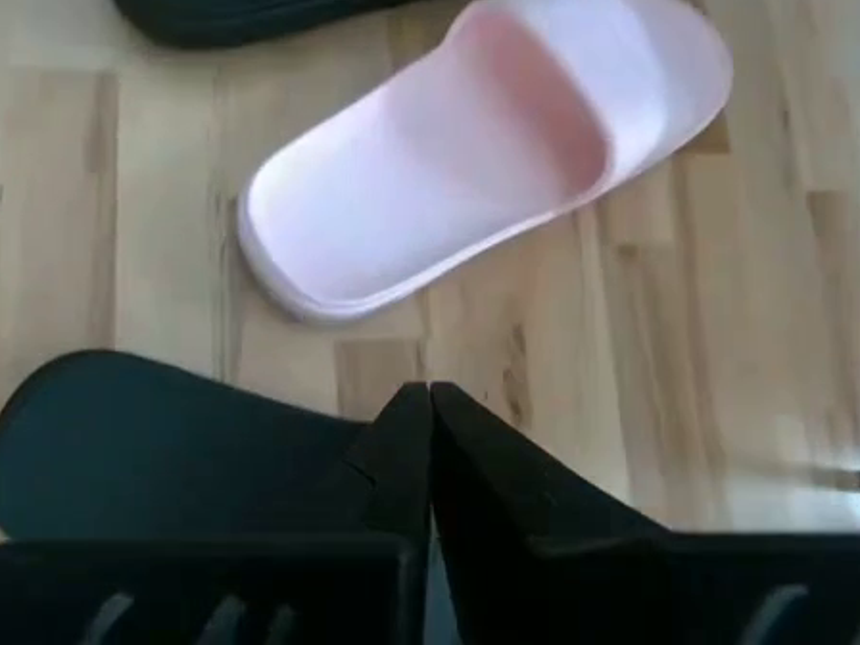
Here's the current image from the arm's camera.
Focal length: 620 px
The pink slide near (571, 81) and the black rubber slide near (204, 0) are 150 mm apart.
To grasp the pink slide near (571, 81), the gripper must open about 87 mm.
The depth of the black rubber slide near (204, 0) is 250 mm.
